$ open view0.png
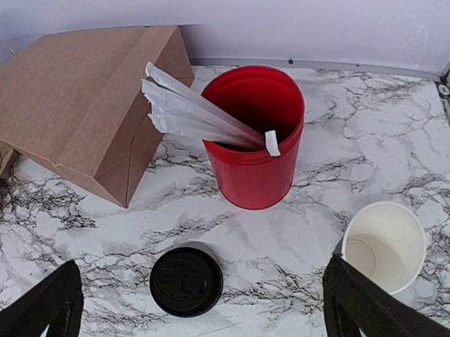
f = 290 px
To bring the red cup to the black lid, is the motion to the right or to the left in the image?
Left
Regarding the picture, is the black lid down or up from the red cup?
Down
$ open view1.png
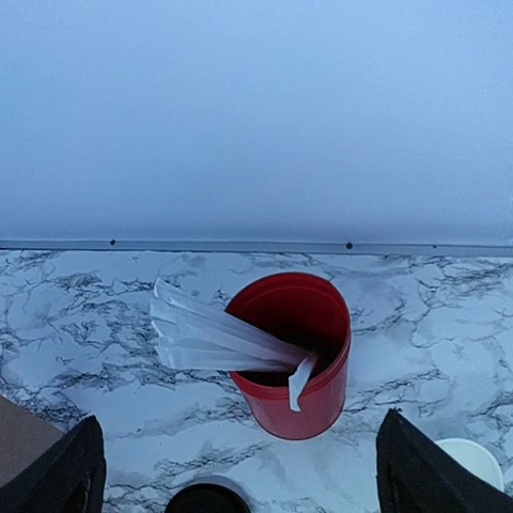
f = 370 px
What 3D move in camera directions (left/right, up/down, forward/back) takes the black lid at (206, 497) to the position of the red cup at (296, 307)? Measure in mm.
Right 84 millimeters, up 186 millimeters, forward 35 millimeters
